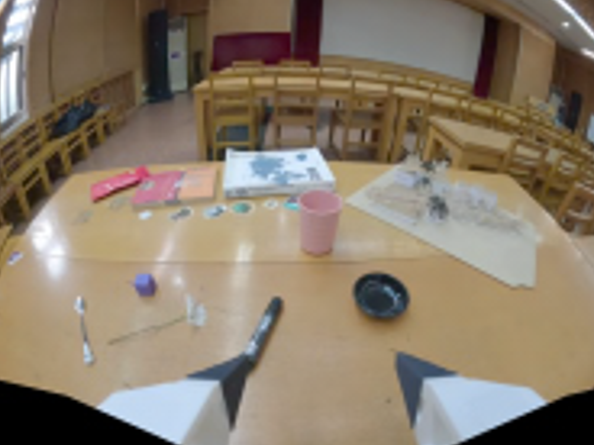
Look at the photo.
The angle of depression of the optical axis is 38 degrees.
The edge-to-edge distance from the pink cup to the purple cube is 0.278 m.
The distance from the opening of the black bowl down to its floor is 0.016 m.
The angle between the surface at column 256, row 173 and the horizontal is 1 degree.
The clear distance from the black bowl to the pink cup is 0.089 m.
